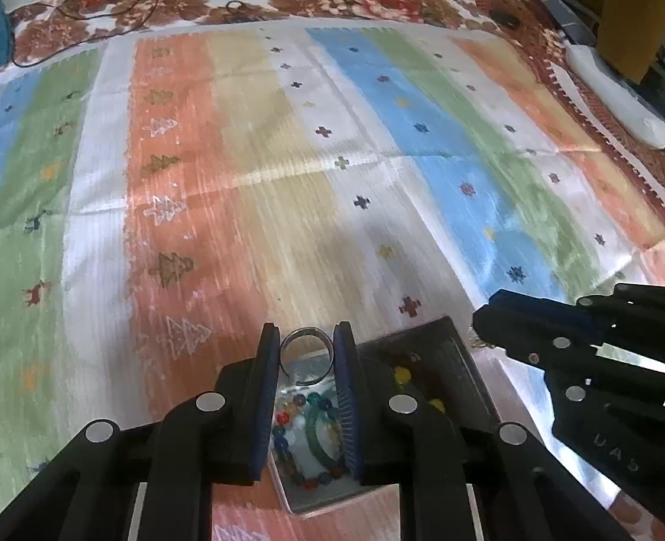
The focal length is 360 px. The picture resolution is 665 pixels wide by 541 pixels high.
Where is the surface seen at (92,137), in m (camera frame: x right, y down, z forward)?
(-0.289, -0.158, 0.348)

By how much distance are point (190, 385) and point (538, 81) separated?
0.88m

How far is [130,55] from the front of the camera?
17.64 inches

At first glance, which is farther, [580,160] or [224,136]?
[580,160]

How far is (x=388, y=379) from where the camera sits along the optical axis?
0.307 ft

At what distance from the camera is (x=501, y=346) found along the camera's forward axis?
0.473ft

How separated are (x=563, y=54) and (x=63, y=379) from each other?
1282mm

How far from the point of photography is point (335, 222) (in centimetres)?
34.4

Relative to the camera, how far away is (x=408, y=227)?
35.2cm

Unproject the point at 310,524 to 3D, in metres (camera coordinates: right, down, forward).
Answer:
(-0.011, 0.173, 0.204)

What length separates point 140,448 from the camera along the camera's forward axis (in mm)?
66

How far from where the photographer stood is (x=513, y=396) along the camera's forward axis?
267 mm

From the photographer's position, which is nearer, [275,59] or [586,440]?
[586,440]

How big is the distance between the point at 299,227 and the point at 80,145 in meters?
0.29

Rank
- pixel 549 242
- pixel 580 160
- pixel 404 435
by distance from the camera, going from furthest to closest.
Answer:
pixel 580 160
pixel 549 242
pixel 404 435

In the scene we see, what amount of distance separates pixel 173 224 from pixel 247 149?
12.2 cm

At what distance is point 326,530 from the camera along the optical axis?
20.3 cm

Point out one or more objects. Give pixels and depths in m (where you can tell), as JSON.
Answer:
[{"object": "white bolster", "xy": [619, 99]}, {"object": "striped cloth", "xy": [240, 182], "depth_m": 0.352}, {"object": "metal tray", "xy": [453, 348], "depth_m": 0.234}, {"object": "thin silver ring", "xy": [307, 354]}]
